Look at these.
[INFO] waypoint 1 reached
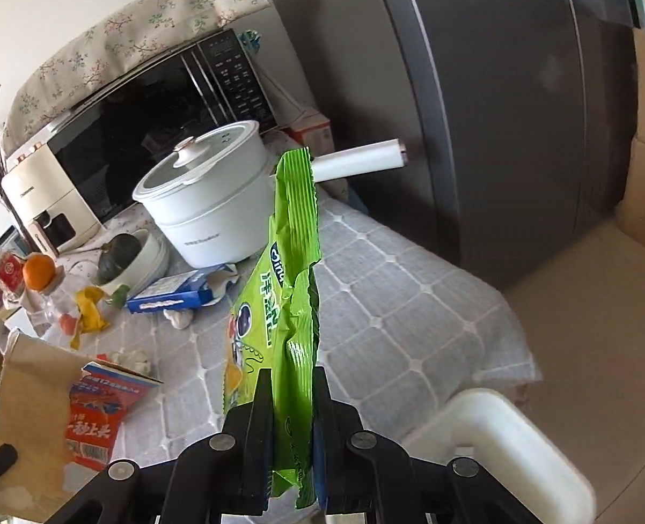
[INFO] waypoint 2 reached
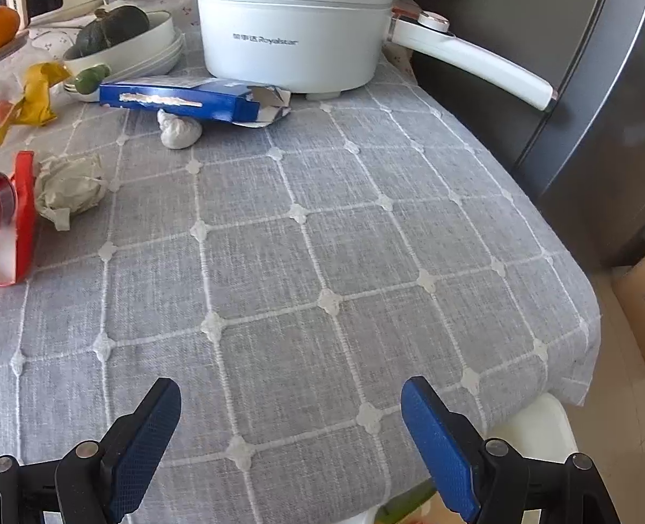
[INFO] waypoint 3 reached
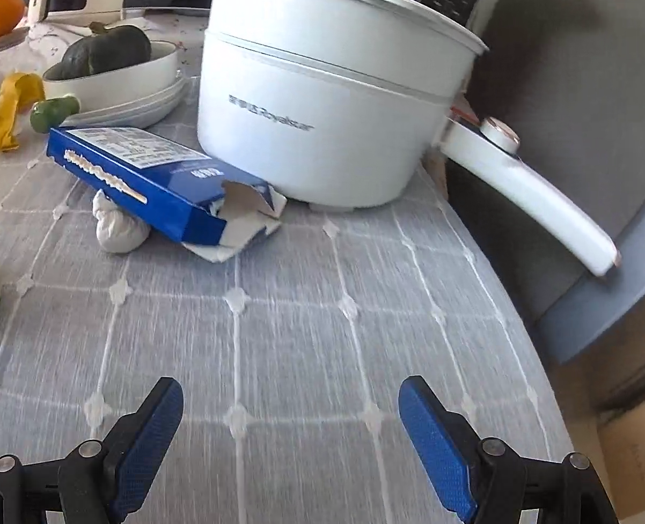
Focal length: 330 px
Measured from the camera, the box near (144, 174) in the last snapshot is 6in away.
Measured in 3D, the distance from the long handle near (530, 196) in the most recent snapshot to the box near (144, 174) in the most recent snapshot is 11in.
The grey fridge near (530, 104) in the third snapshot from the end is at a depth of 17in.
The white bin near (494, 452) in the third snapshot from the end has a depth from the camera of 13in.
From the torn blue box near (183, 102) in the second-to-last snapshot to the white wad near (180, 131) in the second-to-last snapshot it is 1in.
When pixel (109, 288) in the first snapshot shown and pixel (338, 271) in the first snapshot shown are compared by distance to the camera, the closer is pixel (338, 271) in the first snapshot shown.
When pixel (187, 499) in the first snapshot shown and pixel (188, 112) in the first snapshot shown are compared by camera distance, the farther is pixel (188, 112) in the first snapshot shown.
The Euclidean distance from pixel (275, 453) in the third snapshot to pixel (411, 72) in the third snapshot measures 9in.
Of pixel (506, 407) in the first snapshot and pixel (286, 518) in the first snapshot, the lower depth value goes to pixel (286, 518) in the first snapshot.
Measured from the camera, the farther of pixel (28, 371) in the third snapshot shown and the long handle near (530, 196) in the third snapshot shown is the long handle near (530, 196) in the third snapshot shown.
